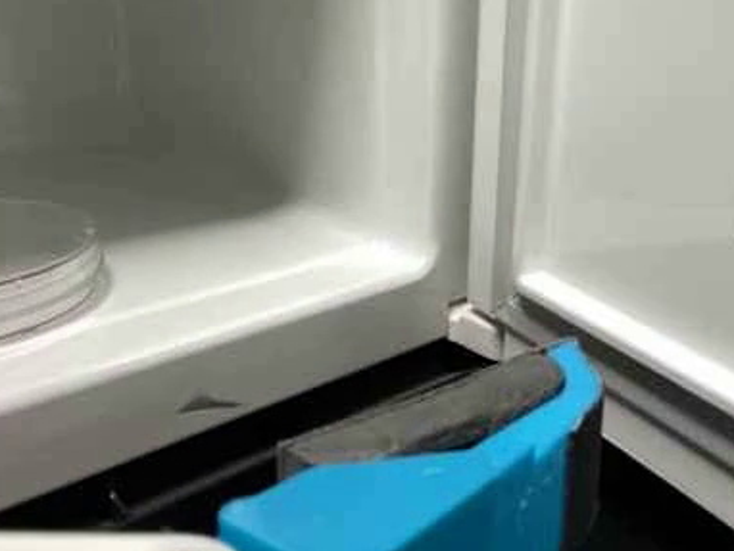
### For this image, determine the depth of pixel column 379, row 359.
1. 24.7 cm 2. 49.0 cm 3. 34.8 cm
3.

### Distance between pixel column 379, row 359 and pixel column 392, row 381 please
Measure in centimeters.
1.5 cm

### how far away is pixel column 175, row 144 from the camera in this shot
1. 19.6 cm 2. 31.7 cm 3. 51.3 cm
3.

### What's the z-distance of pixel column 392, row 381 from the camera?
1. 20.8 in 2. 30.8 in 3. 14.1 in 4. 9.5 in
3.

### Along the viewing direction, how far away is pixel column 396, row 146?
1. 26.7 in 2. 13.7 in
2.

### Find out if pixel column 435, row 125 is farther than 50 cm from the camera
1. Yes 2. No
2.

